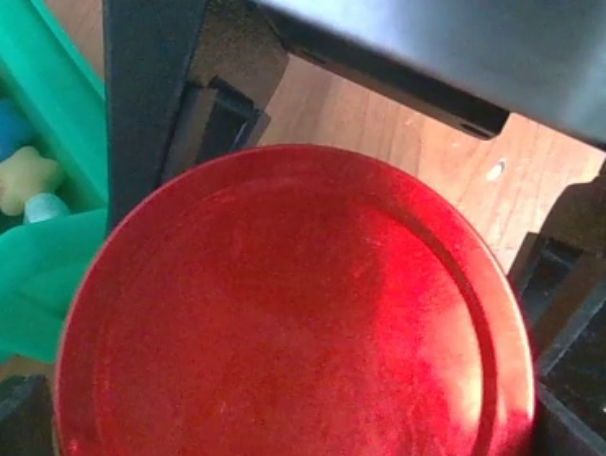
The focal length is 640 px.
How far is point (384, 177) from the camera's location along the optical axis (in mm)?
87

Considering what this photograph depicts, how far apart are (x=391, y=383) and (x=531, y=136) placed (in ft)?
0.56

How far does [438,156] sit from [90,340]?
0.544ft

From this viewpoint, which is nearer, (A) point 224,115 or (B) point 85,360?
(B) point 85,360

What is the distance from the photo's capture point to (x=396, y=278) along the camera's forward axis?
0.285 feet

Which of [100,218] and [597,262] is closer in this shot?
[597,262]

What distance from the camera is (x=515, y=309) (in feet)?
0.28

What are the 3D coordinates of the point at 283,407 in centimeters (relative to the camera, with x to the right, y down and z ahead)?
(-0.3, 2.3, 8.4)

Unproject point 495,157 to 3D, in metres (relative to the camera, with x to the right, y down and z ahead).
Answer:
(0.068, -0.025, 0.228)

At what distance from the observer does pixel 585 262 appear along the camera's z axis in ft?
0.33

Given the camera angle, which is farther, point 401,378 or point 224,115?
point 224,115

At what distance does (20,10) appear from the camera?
19.4 cm

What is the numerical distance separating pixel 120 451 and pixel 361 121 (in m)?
0.17

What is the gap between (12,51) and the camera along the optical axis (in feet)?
0.59

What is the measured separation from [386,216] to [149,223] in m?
0.03

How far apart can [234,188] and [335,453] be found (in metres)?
0.04

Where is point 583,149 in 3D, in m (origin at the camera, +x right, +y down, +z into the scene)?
(0.101, -0.028, 0.231)

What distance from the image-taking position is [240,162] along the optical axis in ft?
0.29

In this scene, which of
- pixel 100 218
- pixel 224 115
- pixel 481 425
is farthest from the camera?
pixel 100 218

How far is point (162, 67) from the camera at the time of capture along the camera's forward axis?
95mm

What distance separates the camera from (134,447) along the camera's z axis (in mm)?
83

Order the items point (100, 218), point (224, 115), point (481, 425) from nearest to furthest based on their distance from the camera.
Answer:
point (481, 425) → point (224, 115) → point (100, 218)
